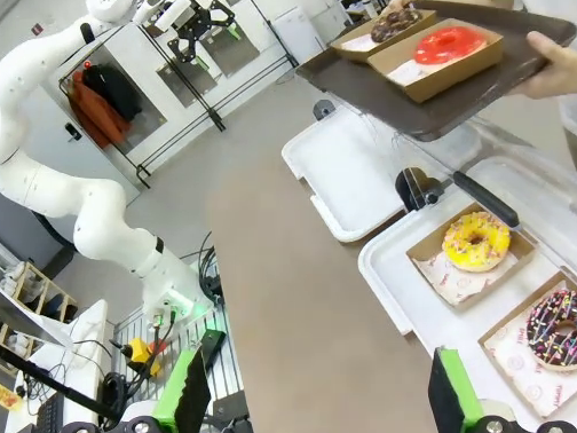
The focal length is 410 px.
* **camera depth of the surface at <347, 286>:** 2 feet
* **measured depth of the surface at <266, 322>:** 2 feet
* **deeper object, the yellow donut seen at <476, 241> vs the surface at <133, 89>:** the surface at <133, 89>
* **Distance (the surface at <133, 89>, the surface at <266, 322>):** 13 feet
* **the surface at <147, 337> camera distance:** 4 feet
